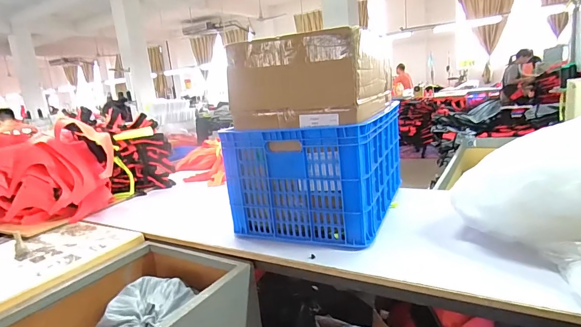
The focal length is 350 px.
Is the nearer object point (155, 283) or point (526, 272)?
point (526, 272)

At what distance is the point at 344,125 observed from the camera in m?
0.815

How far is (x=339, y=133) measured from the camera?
0.817m

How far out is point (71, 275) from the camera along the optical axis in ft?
3.075

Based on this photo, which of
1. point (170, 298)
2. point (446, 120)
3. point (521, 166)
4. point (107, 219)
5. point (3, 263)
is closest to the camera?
point (521, 166)

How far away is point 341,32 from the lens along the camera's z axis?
78.7cm

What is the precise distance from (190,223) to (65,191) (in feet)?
1.570

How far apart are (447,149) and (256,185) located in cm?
171.2

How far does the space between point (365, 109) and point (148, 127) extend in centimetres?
106.2

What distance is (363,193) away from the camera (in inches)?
33.30

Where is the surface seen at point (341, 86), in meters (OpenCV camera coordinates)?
(0.121, -0.182, 0.830)

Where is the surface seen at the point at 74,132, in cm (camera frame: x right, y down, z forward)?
(-82.1, -11.8, 133.7)

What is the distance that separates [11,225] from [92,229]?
0.330 metres

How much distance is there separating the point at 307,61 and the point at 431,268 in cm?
62.7

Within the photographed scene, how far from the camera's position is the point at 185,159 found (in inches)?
77.59

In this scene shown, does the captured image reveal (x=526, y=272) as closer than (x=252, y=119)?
Yes

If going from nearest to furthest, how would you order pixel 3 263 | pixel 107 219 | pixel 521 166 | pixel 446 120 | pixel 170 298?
pixel 521 166 < pixel 170 298 < pixel 3 263 < pixel 107 219 < pixel 446 120

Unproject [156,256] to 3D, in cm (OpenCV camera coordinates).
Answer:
(-42.4, 29.4, 111.1)

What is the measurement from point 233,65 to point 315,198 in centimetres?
40.8

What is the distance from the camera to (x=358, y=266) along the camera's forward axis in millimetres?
1064

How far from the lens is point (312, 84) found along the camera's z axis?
875mm

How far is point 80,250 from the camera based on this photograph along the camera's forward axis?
102.2 cm

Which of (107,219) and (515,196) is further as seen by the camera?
(107,219)
